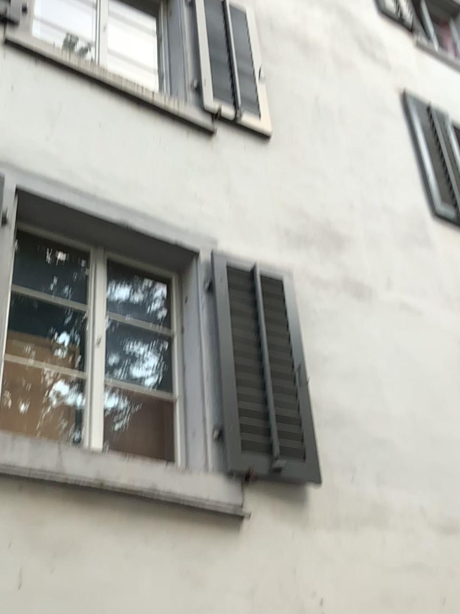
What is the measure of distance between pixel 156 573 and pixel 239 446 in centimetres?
83

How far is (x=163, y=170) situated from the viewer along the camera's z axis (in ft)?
15.5

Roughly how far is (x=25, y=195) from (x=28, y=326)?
0.72 meters

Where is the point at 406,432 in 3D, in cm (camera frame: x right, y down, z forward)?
(107, 76, 471)

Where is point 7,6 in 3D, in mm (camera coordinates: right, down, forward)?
(-1300, -1744, 4618)

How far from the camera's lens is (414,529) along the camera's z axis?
169 inches

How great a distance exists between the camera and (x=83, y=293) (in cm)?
455

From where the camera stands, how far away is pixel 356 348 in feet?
15.9

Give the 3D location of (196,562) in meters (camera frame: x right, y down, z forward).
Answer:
(-0.15, 1.15, 3.41)

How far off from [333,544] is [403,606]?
48 centimetres

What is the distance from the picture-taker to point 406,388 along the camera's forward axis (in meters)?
4.93

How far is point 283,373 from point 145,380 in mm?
756

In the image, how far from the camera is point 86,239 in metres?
4.25

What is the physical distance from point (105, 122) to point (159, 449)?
1.98 meters

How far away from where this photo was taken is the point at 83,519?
3.23m

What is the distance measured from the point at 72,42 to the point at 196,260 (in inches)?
63.3

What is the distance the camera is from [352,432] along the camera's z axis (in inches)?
175

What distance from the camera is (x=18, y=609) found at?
2861 mm
